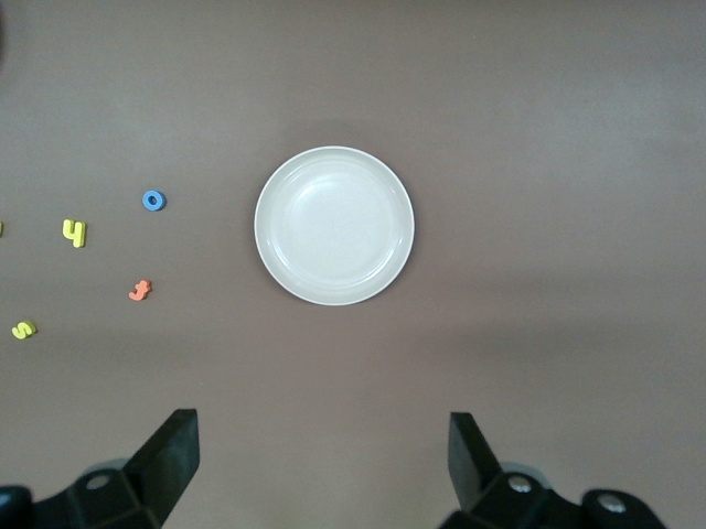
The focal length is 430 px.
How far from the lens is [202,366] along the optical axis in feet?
1.93

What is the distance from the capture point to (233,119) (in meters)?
0.53

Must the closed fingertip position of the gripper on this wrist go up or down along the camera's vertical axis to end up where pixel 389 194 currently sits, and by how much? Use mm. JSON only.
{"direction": "up", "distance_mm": 150}

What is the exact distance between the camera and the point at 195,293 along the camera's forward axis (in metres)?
0.57

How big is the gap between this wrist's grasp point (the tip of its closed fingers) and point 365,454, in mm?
495

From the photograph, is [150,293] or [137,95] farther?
[150,293]

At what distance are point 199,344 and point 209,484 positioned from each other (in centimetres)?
21.6

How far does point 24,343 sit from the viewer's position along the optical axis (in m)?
0.58

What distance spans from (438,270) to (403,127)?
0.19 m

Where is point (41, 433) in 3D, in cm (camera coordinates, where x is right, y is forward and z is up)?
(-44.9, 60.4, -23.9)

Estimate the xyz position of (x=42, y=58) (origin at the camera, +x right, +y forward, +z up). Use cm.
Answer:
(-38.1, 51.5, 25.3)

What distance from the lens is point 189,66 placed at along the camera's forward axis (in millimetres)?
517

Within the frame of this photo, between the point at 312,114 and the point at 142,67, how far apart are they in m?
0.21

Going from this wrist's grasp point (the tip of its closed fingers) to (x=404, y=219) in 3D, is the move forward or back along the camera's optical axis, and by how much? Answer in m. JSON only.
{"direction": "forward", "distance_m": 0.371}

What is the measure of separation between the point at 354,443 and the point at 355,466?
37 mm

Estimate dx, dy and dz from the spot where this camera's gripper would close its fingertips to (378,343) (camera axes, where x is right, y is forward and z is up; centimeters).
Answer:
(4.2, 41.8, -4.5)

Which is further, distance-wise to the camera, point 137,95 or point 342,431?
point 342,431

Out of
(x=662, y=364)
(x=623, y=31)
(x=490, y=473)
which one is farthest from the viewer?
(x=662, y=364)

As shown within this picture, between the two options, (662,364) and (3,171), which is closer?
(3,171)

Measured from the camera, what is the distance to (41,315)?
1.879ft

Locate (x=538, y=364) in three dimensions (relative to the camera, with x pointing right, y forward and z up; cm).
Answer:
(25.2, 58.6, -13.5)

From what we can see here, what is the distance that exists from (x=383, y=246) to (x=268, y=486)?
391mm

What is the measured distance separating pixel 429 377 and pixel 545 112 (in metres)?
0.38

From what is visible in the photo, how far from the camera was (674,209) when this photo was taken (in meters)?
0.55

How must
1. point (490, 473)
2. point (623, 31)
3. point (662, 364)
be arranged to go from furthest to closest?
point (662, 364)
point (623, 31)
point (490, 473)

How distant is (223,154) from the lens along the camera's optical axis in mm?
537

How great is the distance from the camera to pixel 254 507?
0.63 metres
